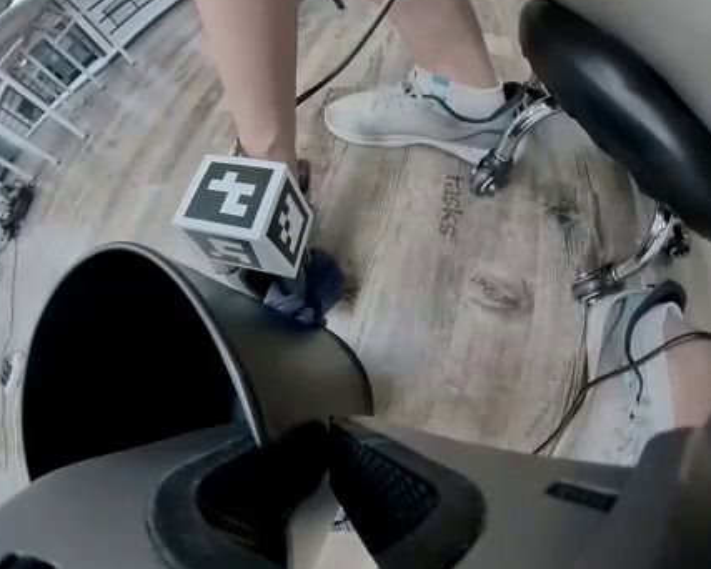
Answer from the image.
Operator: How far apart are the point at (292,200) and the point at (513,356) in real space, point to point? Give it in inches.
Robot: 11.9 in
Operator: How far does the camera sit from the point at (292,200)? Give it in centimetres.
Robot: 18.0 cm
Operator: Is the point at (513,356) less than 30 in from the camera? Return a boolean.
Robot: true
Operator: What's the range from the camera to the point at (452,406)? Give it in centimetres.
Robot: 27.8 cm
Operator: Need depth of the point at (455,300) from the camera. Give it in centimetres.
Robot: 31.3 cm
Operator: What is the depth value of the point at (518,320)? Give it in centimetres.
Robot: 29.5 cm
